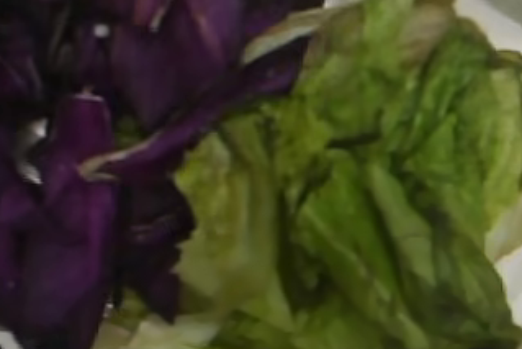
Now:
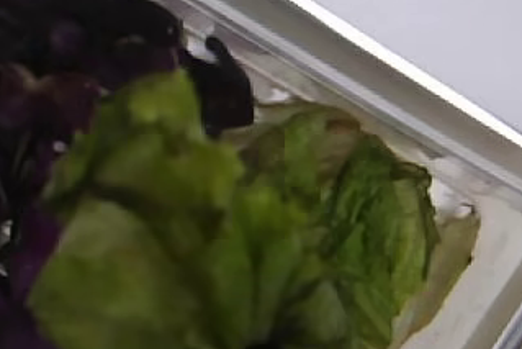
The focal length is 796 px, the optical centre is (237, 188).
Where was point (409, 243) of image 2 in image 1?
[506, 145]
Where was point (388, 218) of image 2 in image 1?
[483, 114]
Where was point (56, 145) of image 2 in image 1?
[98, 29]
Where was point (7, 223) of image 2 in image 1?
[41, 123]
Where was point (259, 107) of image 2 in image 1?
out of view
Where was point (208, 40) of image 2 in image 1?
out of view
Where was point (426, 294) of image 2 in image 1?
out of view
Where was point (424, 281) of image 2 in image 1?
[521, 192]
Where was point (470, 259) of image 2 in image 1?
out of view
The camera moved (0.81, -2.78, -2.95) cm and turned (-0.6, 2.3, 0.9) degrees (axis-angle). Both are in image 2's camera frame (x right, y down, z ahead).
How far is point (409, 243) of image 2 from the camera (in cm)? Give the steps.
In image 1: (506, 145)
Lens distortion: small
With the camera's turn undone = (506, 145) rotated by (0.6, -2.3, -0.9) degrees = (470, 133)
Parallax in y = 133 - 243 = -110 px
Pixels from centre = 133 - 188 = -55 px
Depth = (focal length * move down - pixels from centre * move ahead) / parallax = (796 * (-2.78) - (-55) * (-2.95)) / (-110) = (-2212.88 - 162.25) / (-110) = -2375.13 / (-110) = 21.6 cm
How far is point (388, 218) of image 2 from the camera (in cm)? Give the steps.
In image 1: (483, 114)
Lens distortion: small
With the camera's turn undone = (483, 114) rotated by (0.6, -2.3, -0.9) degrees = (447, 103)
Parallax in y = 103 - 218 = -115 px
Pixels from centre = 103 - 188 = -85 px
Depth = (focal length * move down - pixels from centre * move ahead) / parallax = (796 * (-2.78) - (-85) * (-2.95)) / (-115) = (-2212.88 - 250.75) / (-115) = -2463.63 / (-115) = 21.4 cm
